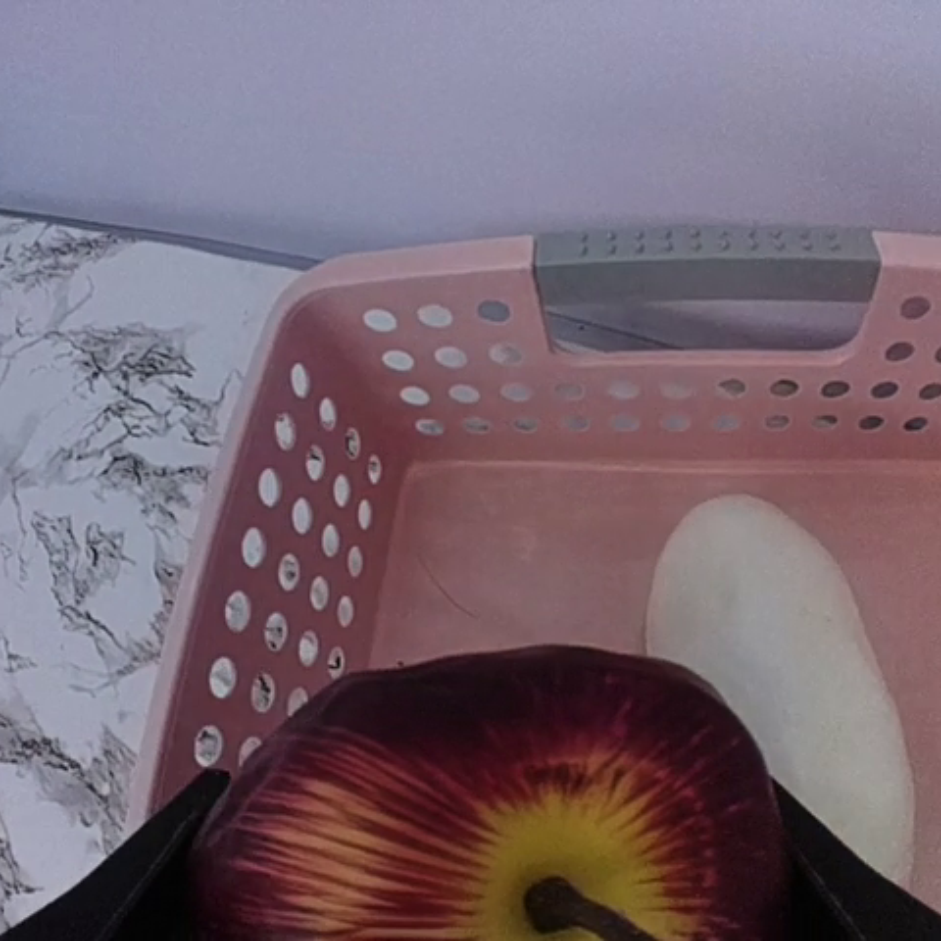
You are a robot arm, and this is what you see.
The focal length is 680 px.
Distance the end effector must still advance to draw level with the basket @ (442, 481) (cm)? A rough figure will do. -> Roughly 13 cm.
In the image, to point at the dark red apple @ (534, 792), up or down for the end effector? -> Up.
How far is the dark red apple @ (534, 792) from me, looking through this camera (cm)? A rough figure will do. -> Roughly 6 cm.
